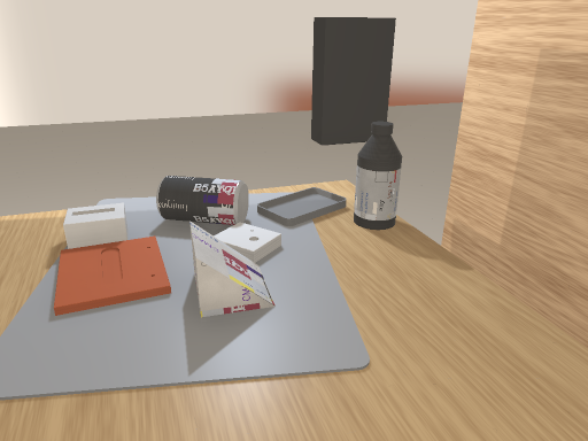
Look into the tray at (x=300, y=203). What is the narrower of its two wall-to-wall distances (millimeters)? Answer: 77 mm
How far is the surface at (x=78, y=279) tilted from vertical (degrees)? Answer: 90°
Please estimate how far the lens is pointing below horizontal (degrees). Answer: 23°
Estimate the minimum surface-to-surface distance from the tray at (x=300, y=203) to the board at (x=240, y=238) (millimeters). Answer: 56 mm
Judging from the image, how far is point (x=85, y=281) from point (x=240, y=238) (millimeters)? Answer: 190 mm
